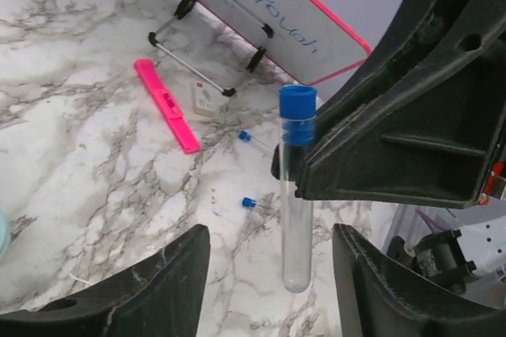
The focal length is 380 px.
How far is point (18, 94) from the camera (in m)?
0.43
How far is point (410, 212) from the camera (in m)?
0.76
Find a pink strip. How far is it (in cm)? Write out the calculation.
Position in the image: (159, 92)
Opposite edges: (140, 59), (195, 152)
Span in pixels = √((195 - 140)² + (152 - 59)²) = 108 px
Actual span ≈ 16.1 cm
Distance from the camera = focal length · actual span / span in pixels = 380 · 16.1 / 108 = 56.6 cm
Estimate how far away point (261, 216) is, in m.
0.55
